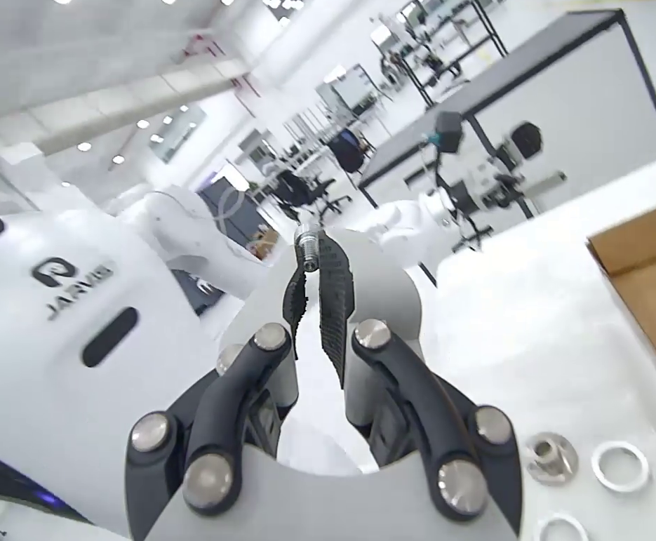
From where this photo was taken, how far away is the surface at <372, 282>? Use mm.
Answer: 102 millimeters
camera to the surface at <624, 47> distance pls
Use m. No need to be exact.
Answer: 0.66 meters
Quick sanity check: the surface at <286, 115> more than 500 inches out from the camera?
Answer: No
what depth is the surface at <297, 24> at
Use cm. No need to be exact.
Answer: 567 centimeters
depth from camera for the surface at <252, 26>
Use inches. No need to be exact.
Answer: 238 inches
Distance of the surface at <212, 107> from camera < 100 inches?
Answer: No
